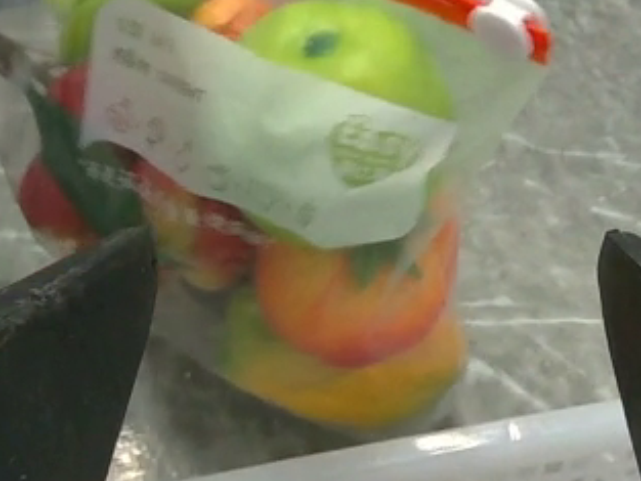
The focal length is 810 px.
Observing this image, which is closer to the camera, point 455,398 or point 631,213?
point 455,398

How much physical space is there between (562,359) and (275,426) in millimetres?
151

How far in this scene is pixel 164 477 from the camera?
1.327 ft

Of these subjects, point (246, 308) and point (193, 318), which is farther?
point (193, 318)

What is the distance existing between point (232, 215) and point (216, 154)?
25 mm

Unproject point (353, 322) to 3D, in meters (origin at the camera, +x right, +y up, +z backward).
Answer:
(0.012, -0.028, -0.283)

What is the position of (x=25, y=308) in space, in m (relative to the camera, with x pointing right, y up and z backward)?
(-0.037, -0.008, -0.108)

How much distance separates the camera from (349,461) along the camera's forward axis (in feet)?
0.944

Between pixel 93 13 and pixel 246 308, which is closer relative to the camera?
pixel 93 13

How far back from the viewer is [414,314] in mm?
294

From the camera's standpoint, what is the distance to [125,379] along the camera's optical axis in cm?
14.2

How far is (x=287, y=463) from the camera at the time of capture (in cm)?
29.1

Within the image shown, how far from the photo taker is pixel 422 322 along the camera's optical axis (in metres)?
0.301

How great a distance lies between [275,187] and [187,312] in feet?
0.327

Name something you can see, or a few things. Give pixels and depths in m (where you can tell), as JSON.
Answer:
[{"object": "white slider", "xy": [506, 17]}, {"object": "bag", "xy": [267, 156], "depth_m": 0.236}]

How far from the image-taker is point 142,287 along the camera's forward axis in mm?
148

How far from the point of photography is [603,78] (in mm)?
539

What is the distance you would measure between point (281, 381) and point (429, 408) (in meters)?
0.083
